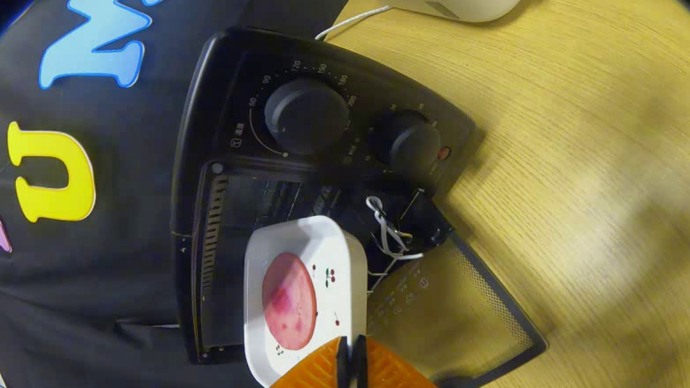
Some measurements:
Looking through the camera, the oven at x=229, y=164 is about 13.2 centimeters away.
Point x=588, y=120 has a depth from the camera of 12.8 centimeters.
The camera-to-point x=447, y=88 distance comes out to 24.2 centimeters.
